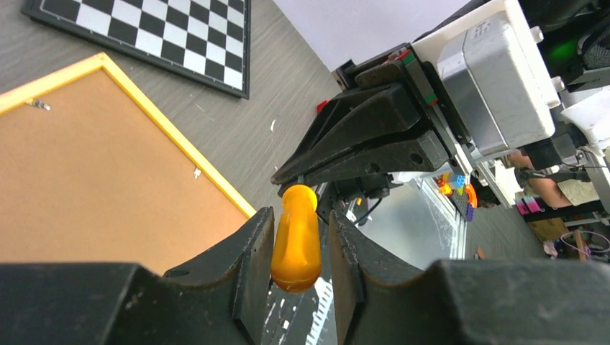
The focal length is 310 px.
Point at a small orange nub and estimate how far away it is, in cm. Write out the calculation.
Location: (297, 253)
Opposite edges: (276, 238), (319, 238)
Apparent size = 319 − 276 = 43 px
Actual size ≈ 1.9 cm
Depth = focal length × actual size ÷ apparent size = 310 × 1.9 ÷ 43 = 13.7 cm
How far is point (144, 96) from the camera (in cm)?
44.0
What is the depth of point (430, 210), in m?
0.939
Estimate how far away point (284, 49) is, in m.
0.706
